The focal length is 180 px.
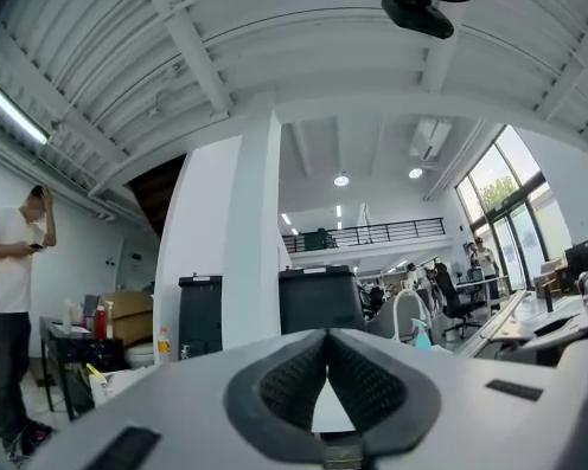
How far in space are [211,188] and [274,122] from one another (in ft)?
2.713

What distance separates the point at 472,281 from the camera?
186.3cm

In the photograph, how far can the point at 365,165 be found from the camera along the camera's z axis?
5.722 m

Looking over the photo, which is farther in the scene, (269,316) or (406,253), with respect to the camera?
(406,253)

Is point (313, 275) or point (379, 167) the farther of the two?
point (379, 167)

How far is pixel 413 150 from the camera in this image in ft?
14.758

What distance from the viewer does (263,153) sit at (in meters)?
1.078

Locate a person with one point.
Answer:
(10, 298)

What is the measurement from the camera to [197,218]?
5.140 ft

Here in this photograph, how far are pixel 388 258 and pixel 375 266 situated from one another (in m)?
0.583

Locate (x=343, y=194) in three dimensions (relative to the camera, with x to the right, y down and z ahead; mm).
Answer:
(1765, -1495, 6278)

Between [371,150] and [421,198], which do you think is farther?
[421,198]

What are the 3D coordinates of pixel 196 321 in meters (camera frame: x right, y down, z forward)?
(-0.671, 0.564, 1.081)

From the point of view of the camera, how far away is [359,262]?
6.142 metres

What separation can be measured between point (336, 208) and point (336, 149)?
2.139 meters

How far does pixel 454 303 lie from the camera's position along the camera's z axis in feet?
5.638

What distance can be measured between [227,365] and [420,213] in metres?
7.380

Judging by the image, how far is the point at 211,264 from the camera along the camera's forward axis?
4.685ft
